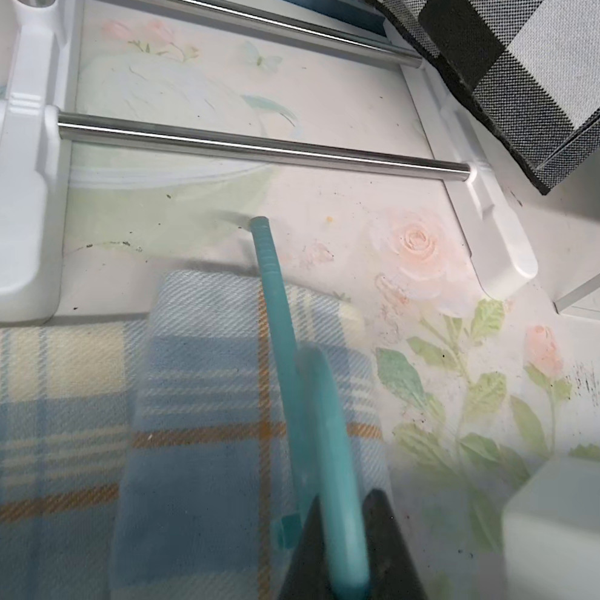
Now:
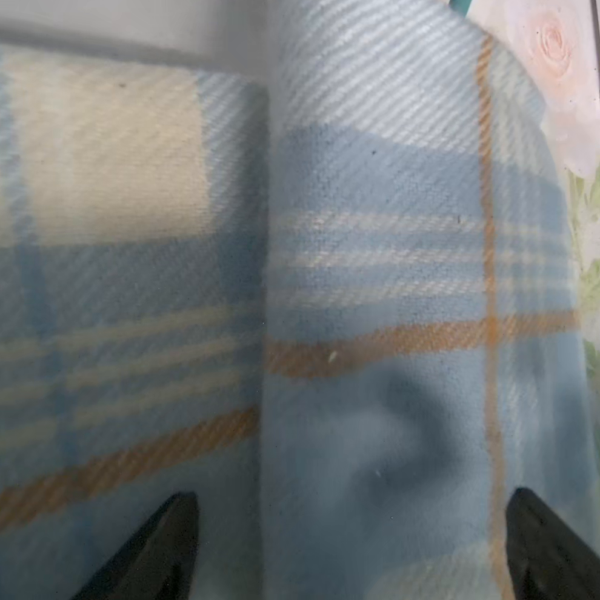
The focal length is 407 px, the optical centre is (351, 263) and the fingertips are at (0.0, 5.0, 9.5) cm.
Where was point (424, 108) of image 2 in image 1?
[220, 320]
